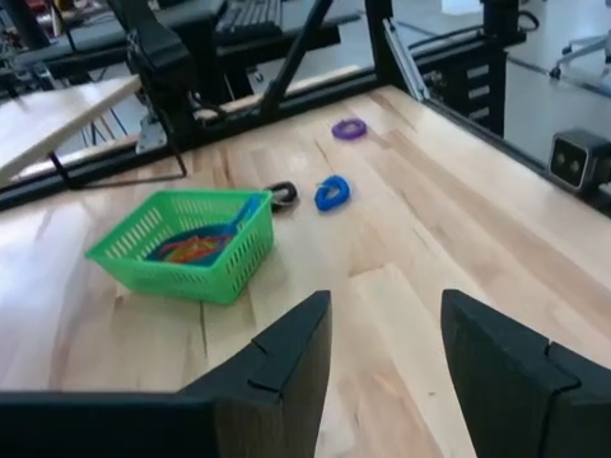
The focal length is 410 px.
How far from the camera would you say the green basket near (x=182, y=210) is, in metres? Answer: 0.452 metres or so.
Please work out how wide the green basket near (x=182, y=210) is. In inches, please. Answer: It measures about 6.3 inches.
